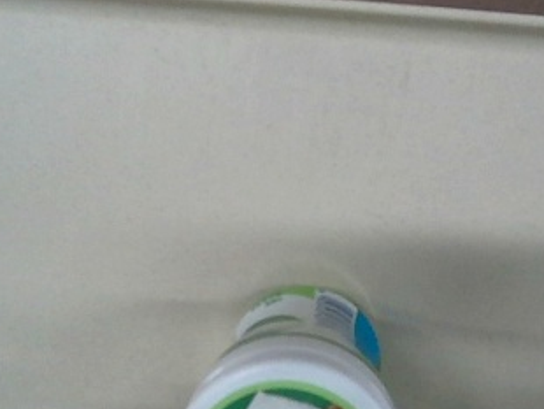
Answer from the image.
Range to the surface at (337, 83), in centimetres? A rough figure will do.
23 centimetres
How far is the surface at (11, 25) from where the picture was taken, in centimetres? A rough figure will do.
24 centimetres
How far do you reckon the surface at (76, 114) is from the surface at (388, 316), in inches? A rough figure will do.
5 inches
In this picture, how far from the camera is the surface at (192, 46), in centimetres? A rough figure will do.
23 centimetres
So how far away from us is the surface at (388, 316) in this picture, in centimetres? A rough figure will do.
24 centimetres
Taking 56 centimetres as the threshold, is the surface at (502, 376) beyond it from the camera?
No
